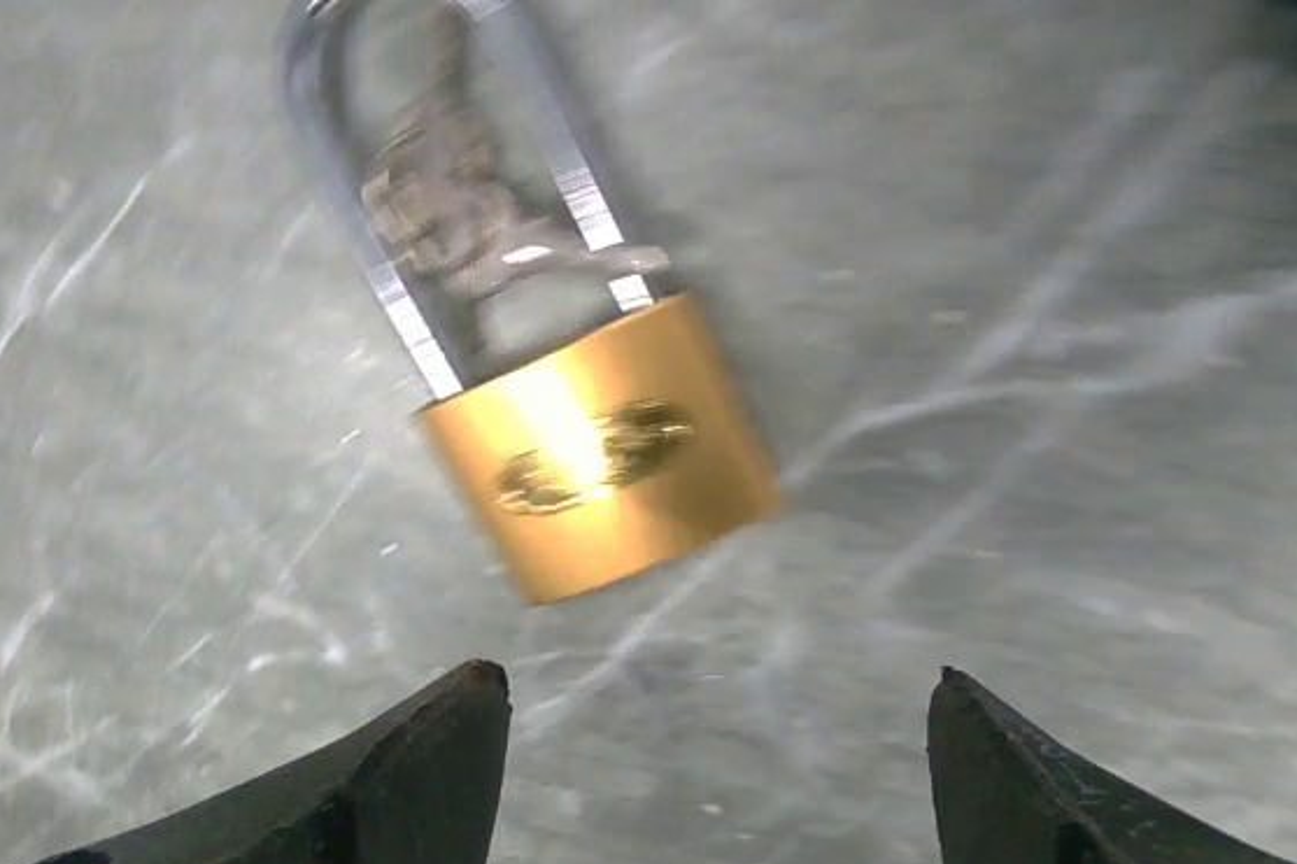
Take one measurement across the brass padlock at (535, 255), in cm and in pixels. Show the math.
True size ≈ 5.0 cm
Edge pixels: (393, 324), (620, 215)
Size in the image = √((620 − 393)² + (324 − 215)²) = 252 px
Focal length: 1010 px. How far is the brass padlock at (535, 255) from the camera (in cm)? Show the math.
Distance from the camera = focal length × true size / size in the image = 1010 × 5.0 / 252 = 20.0 cm
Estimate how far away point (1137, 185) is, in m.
0.176
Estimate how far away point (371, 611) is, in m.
0.223
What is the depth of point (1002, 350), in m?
0.190
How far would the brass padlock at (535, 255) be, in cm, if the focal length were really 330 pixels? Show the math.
Distance from the camera = focal length × true size / size in the image = 330 × 5.0 / 252 = 6.5 cm
